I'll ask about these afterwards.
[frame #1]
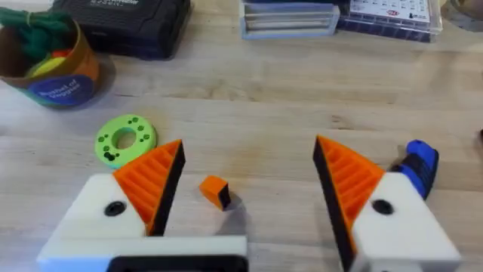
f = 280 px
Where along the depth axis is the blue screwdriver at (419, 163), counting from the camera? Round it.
Estimated at 15 in.
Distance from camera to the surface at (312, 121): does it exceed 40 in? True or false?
false
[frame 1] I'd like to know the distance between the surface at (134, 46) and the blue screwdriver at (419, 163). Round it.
It's about 19 in.
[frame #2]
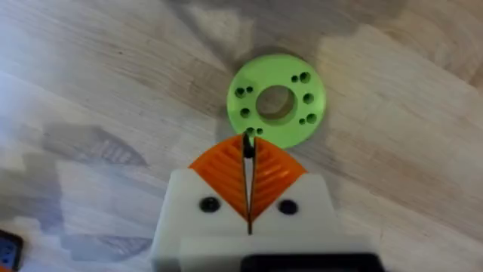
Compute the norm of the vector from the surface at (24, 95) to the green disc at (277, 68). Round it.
Just about 9 in.
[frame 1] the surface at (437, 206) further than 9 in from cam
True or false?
true
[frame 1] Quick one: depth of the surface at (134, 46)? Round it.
The depth is 19 in.
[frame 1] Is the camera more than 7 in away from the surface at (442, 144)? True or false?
true
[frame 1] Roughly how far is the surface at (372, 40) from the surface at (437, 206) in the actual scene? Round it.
That's roughly 13 in.
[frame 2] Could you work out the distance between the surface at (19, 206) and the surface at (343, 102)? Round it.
It's about 15 in.
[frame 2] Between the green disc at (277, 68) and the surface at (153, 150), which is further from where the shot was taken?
the surface at (153, 150)
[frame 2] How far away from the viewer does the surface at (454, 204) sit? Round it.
It's about 12 in away.
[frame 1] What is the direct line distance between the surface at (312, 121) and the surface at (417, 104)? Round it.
About 7 in apart.
